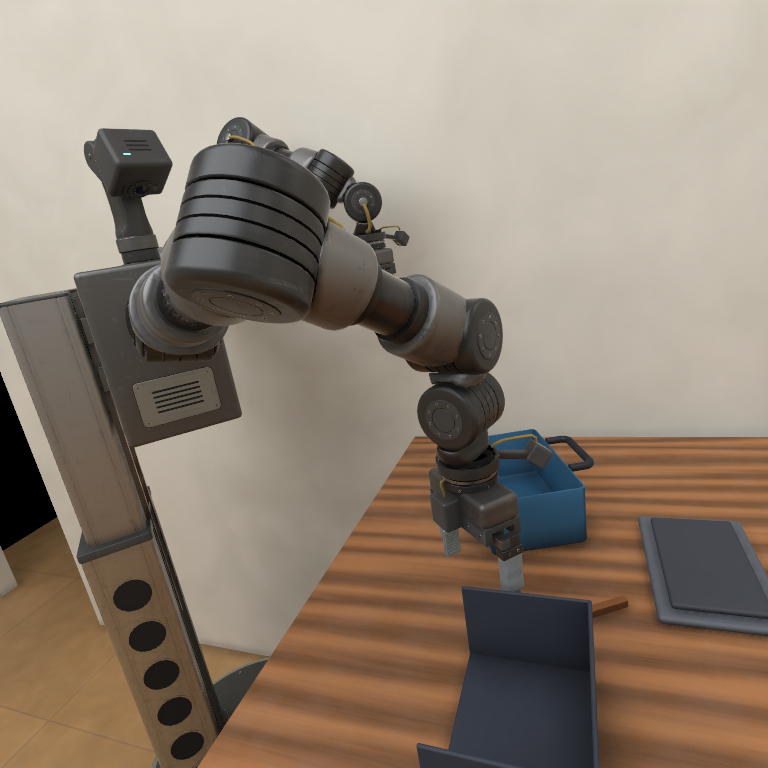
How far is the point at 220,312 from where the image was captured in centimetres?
38.3

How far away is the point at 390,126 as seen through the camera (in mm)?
1043

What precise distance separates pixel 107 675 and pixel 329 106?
1962 millimetres

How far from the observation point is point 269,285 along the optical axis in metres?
0.313

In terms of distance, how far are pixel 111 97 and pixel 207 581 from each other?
57.52 inches

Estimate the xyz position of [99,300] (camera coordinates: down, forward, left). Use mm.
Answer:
(-118, 715, 403)

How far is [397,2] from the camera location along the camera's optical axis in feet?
3.166

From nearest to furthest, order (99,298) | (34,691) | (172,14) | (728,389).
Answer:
(99,298), (728,389), (172,14), (34,691)

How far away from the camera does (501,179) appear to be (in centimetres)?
100.7

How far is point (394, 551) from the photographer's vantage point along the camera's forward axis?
0.780m

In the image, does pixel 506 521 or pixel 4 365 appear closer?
pixel 506 521

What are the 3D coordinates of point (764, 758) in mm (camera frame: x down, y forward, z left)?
(319, 430, -324)

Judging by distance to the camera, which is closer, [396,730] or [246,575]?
[396,730]

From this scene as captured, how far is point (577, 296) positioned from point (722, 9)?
50.1cm

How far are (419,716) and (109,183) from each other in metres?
0.834

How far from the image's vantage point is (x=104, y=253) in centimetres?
140.2

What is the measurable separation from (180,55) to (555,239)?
93.2 centimetres

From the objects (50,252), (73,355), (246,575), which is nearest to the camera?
(73,355)

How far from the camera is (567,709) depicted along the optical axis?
48.8 centimetres

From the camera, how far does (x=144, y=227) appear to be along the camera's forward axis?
853 mm

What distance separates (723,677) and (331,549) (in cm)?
111.6

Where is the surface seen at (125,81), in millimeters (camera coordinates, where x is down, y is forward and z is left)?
(-724, 1208, 619)
